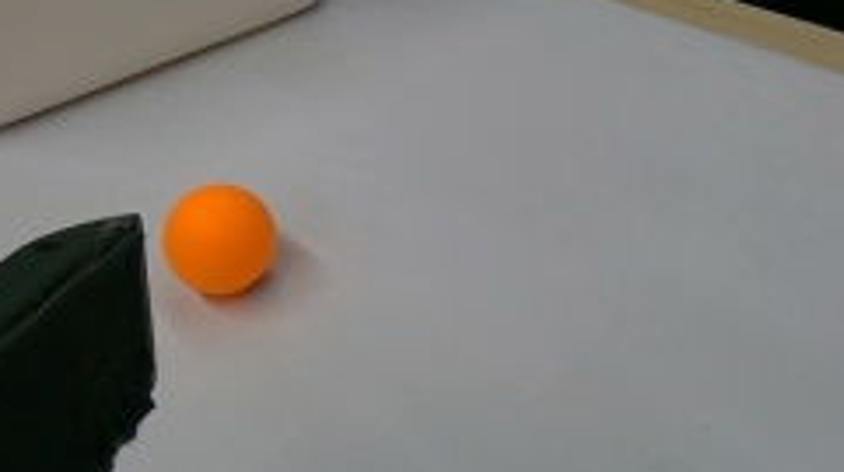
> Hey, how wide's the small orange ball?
That'd be about 0.038 m.
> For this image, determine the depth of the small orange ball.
Its depth is about 0.263 m.
